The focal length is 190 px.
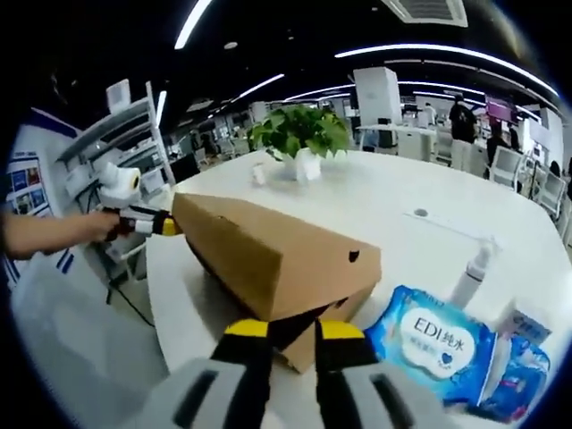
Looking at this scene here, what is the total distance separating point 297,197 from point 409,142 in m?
2.83

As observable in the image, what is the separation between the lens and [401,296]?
0.20m

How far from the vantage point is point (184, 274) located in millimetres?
359

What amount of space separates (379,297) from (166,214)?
37.9cm

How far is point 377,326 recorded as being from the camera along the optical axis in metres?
0.16

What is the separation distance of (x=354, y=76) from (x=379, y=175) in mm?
5575

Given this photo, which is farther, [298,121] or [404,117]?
[404,117]

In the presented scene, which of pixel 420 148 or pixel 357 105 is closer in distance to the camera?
pixel 420 148

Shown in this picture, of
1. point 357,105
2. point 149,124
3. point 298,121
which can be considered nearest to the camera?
point 298,121

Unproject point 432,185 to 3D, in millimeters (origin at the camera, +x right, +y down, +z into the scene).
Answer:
(485, -156, 520)

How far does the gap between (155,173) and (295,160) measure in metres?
1.89

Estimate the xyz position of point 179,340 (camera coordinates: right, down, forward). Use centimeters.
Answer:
(-18.5, 17.7, 22.3)

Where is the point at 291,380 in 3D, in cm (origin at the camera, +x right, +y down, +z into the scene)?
(-0.3, 17.5, 16.8)

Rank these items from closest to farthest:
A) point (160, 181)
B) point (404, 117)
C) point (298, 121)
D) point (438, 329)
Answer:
point (438, 329), point (298, 121), point (160, 181), point (404, 117)

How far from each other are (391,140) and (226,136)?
5160mm

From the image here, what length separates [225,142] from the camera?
18.288 ft

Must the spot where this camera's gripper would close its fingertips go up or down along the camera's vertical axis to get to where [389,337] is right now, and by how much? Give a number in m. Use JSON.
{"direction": "down", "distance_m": 0.057}

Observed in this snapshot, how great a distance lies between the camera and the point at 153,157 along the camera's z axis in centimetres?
345.1

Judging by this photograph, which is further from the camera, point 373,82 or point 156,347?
point 373,82

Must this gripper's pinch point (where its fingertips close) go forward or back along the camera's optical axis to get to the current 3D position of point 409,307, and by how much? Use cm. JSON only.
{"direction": "forward", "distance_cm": 5.6}

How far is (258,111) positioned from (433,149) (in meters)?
5.68

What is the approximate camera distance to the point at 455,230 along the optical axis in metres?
0.32

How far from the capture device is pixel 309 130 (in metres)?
0.59

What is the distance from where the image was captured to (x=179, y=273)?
1.203 ft

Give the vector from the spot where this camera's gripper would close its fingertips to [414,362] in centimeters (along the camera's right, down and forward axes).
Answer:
(11.0, 7.9, -0.2)

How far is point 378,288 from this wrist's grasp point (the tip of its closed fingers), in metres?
0.18

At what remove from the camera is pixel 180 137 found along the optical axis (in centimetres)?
483.7
